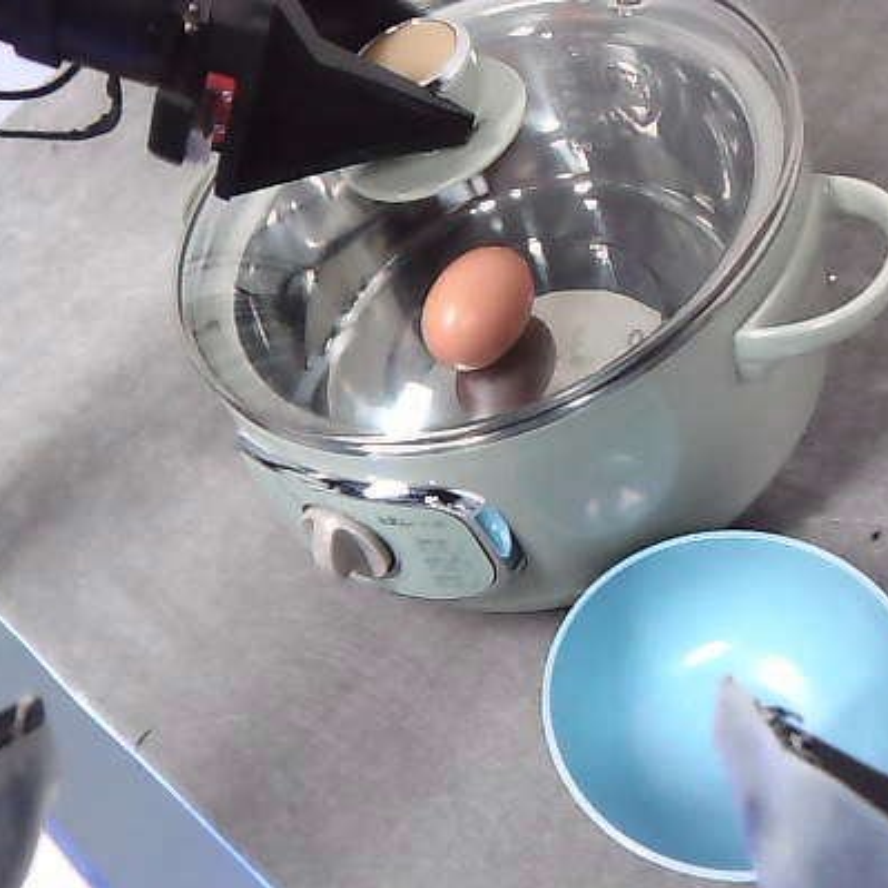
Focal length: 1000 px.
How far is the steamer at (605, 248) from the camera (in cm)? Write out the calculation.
Physical size ≈ 22.0 cm
Edge pixels: (276, 494), (801, 103)
Apparent size = √((801 − 276)² + (494 − 103)²) = 655 px
Depth = focal length × physical size ÷ apparent size = 1000 × 22.0 ÷ 655 = 33.6 cm
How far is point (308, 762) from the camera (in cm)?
43.3
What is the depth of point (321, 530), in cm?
36.3
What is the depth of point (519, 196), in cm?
44.6
